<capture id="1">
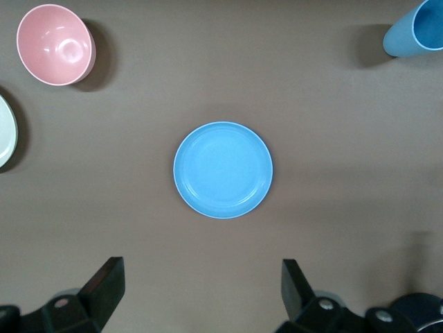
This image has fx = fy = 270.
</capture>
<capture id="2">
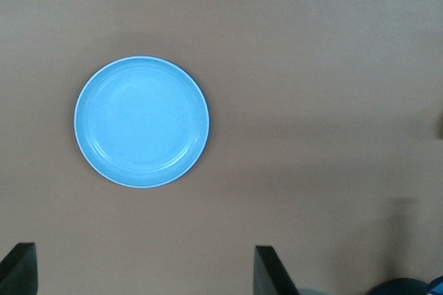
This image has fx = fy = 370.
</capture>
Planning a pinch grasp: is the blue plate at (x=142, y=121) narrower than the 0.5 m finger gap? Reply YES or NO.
YES
